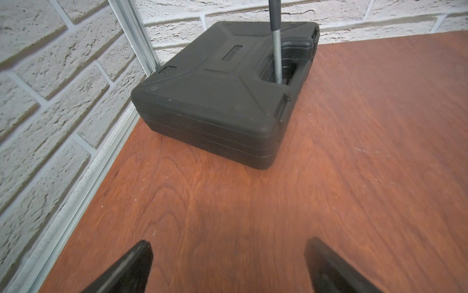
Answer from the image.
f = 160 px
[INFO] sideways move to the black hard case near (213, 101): 1.8 centimetres to the left
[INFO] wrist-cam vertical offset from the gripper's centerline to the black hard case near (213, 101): 5.4 centimetres up
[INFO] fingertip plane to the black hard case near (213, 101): 10.8 centimetres
